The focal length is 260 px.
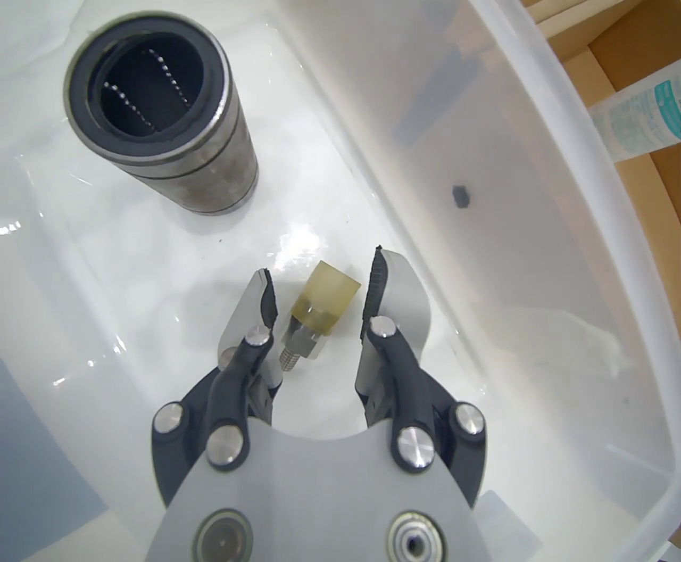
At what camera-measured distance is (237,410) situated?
0.211 feet

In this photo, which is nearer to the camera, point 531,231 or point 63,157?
point 531,231

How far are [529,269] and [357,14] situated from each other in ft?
0.439

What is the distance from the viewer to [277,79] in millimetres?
145

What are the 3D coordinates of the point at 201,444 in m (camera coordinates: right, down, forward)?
(-0.033, 0.045, 0.064)

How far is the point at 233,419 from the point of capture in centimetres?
6.2

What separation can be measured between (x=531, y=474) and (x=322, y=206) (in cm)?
23.4

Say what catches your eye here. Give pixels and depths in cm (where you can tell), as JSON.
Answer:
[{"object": "linear bearing", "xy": [164, 117], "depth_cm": 10.7}, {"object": "small fitting", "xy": [324, 303]}]

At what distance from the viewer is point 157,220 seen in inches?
5.43

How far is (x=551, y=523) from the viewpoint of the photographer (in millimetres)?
167

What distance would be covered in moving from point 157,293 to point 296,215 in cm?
8.7

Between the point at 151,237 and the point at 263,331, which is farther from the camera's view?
the point at 151,237

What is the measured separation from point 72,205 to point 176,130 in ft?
0.366

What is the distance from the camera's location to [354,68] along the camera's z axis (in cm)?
13.1

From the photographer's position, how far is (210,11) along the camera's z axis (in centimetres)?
14.0

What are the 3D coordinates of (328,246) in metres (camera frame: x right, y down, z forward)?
(-0.001, -0.015, 0.149)

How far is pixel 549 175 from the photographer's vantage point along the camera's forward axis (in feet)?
0.239

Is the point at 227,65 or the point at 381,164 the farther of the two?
the point at 381,164
